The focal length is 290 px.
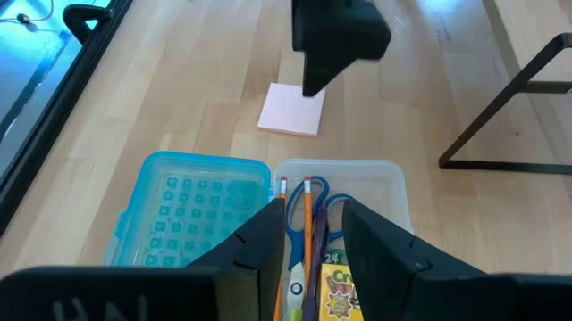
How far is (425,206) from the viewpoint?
31.1cm

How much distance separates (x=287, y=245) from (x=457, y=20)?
440 millimetres

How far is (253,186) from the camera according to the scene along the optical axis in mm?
327

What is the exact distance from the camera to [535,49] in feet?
0.690

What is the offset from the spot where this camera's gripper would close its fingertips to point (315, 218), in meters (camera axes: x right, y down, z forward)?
(0.018, 0.038, 0.191)

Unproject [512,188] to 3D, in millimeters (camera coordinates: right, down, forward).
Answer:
(246, 27, 315)

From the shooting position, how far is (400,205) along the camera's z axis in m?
0.298

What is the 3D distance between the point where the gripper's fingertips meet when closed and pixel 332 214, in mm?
204

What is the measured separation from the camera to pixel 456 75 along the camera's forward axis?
399mm

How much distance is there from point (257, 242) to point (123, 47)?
20.46 inches

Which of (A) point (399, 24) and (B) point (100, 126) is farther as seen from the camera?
(A) point (399, 24)

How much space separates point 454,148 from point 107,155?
0.410 meters

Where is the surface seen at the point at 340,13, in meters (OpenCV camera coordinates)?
(0.033, -0.097, 0.185)

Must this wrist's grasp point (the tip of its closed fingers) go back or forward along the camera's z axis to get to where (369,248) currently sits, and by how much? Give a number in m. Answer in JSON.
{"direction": "back", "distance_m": 0.031}

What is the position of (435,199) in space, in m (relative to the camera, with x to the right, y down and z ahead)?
(0.161, 0.039, 0.314)

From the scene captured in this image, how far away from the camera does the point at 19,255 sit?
31.0 cm

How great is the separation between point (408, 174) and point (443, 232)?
0.234 feet

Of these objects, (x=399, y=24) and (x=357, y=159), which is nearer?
(x=357, y=159)

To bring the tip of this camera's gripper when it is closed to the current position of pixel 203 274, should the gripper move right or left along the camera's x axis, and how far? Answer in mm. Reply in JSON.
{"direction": "left", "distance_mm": 21}

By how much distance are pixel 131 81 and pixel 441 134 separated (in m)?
0.436

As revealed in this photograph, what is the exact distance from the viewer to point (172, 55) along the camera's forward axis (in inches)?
17.78

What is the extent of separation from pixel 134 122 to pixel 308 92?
255mm

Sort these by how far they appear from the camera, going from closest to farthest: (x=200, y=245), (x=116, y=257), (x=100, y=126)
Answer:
1. (x=116, y=257)
2. (x=200, y=245)
3. (x=100, y=126)

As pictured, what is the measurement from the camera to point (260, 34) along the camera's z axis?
18.30 inches

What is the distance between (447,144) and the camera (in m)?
0.346

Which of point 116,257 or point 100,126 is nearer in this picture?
point 116,257

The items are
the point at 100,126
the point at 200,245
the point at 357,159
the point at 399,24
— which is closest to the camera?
the point at 200,245
